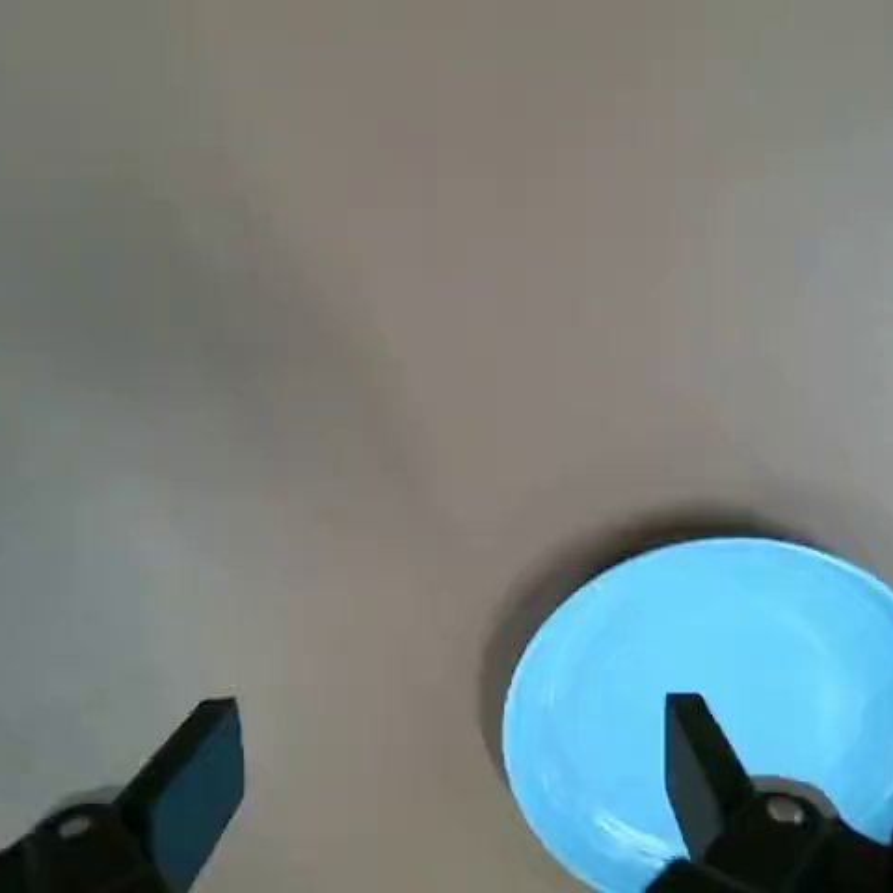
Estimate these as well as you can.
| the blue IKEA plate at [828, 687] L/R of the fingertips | right |
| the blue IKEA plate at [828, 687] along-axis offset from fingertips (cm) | 17 |
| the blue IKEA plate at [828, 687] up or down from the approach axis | down |
